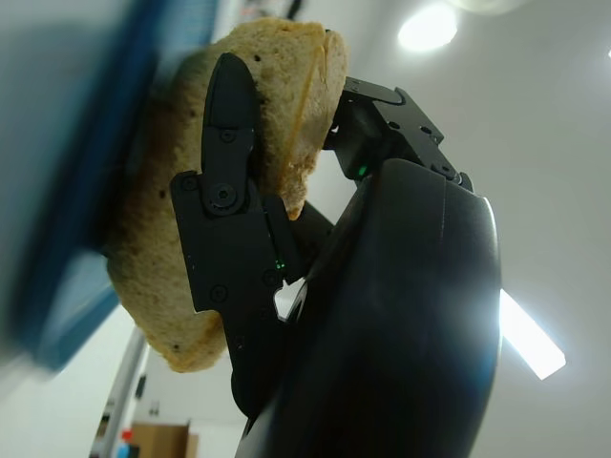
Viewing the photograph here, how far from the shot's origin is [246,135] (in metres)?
0.081

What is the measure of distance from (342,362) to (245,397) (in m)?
0.030

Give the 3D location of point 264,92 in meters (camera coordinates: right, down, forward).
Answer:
(-0.010, -0.043, 0.092)

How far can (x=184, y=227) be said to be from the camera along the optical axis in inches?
2.92

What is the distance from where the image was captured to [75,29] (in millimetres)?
71

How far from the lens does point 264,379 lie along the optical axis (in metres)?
0.069

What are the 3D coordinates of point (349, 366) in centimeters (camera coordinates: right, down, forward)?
(0.9, 2.6, 5.2)

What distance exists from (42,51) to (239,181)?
5.3 centimetres

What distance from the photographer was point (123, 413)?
952 millimetres

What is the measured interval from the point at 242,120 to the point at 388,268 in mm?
56

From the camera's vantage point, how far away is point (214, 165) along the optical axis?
3.03 inches

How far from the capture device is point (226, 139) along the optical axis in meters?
0.079

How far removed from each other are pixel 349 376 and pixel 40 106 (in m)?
0.095

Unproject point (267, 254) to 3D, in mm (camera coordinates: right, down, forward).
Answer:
(-8, 7, 74)

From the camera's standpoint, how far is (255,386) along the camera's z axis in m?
0.069

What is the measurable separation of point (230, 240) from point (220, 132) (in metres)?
0.030

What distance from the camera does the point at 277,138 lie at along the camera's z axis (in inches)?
3.63
